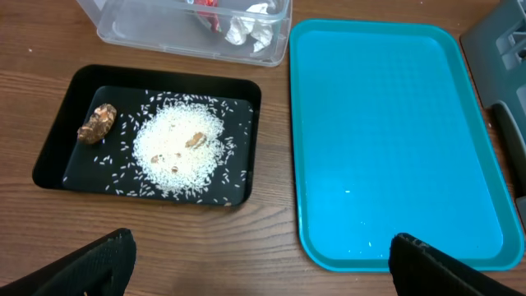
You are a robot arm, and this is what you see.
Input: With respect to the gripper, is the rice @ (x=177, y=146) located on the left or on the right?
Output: left
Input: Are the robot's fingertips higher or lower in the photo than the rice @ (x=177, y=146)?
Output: lower
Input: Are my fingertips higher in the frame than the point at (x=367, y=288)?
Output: yes
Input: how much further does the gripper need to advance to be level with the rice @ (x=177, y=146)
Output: 270 mm
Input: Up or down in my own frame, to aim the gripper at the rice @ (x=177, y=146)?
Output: down
